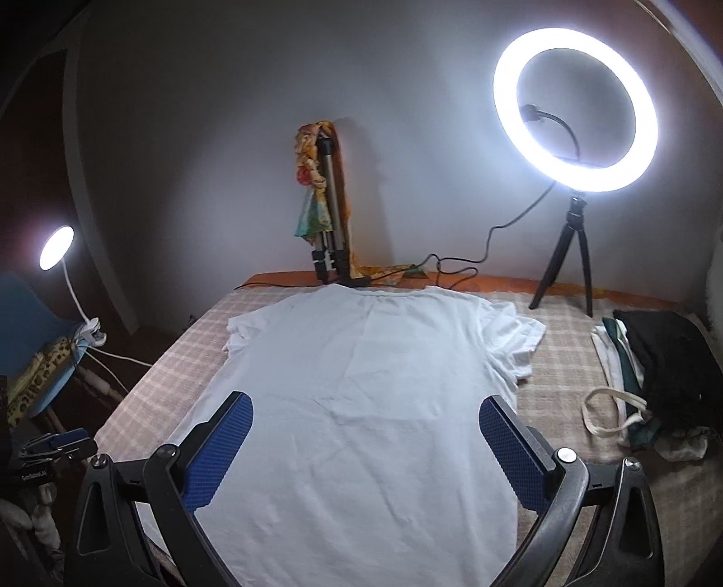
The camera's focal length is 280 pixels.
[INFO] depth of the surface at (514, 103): 28.7 cm
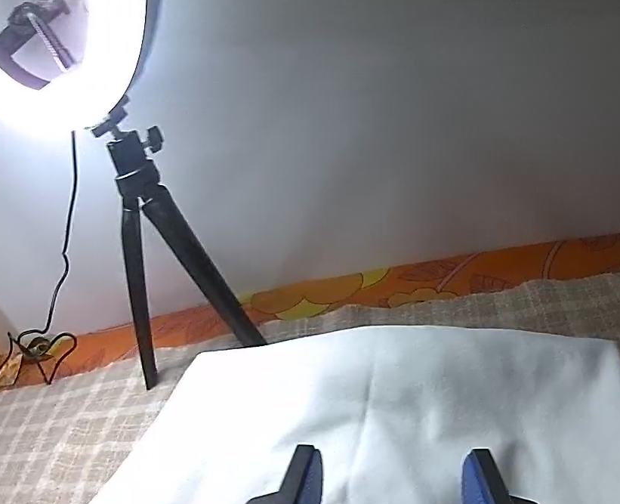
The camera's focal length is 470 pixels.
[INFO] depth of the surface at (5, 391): 47.3 cm
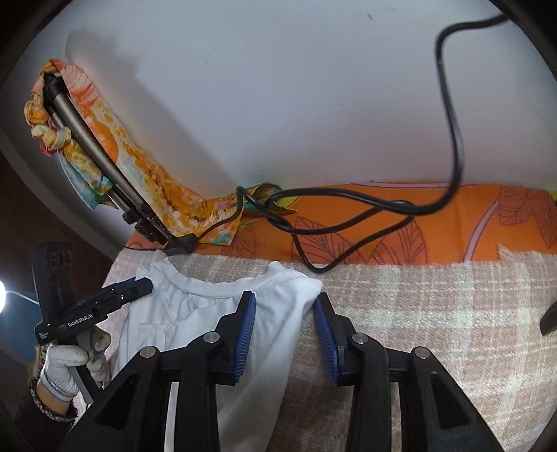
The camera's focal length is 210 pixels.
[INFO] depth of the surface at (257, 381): 10.4 cm
